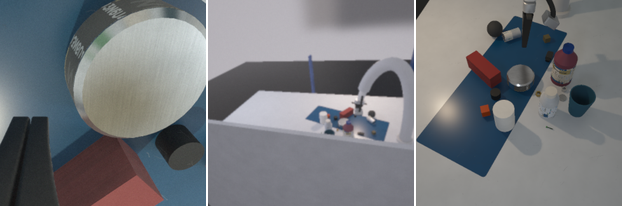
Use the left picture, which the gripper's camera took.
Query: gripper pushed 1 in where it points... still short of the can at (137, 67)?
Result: Yes.
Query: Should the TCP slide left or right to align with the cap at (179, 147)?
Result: Right.
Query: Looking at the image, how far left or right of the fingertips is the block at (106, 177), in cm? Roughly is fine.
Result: 4 cm right.
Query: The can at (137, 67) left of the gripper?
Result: No.
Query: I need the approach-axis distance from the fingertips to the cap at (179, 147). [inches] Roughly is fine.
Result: About 3 in.
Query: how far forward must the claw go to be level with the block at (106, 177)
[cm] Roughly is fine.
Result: About 6 cm.
